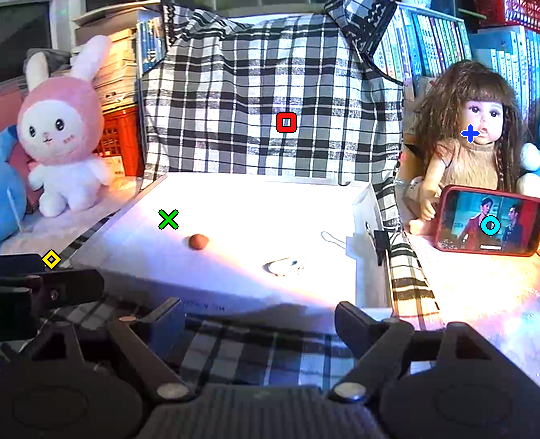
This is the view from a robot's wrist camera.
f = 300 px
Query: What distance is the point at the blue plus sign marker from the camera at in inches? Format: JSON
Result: {"result_in": 12.2}
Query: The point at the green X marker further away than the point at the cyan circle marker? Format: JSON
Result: {"result": true}
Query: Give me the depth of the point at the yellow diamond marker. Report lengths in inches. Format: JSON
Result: {"result_in": 12.4}
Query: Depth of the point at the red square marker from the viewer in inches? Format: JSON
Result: {"result_in": 16.3}
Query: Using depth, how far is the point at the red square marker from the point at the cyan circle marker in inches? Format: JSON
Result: {"result_in": 12.0}
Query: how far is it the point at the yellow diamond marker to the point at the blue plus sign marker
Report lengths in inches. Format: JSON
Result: {"result_in": 21.8}
